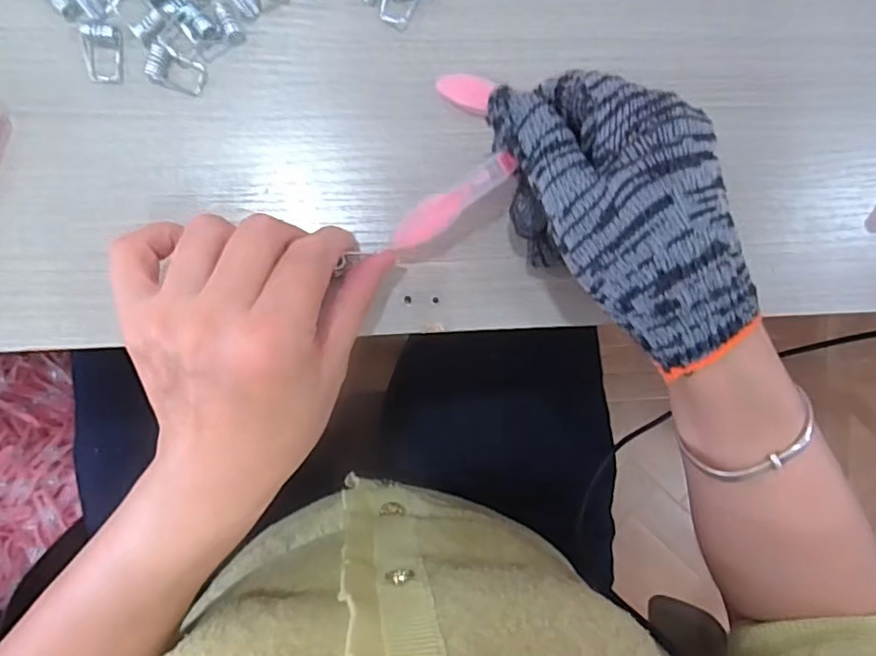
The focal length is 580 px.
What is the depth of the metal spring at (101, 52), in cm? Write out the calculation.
Endpoints: (102, 19), (101, 83)
Physical size ≈ 2.8 cm
Size in the image = √((102 − 101)² + (83 − 19)²) = 64 px
Depth = focal length × physical size ÷ size in the image = 580 × 2.8 ÷ 64 = 25.4 cm
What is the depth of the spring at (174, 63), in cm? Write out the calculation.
Endpoints: (145, 59), (206, 81)
Physical size ≈ 2.8 cm
Size in the image = √((206 − 145)² + (81 − 59)²) = 65 px
Depth = focal length × physical size ÷ size in the image = 580 × 2.8 ÷ 65 = 25.0 cm
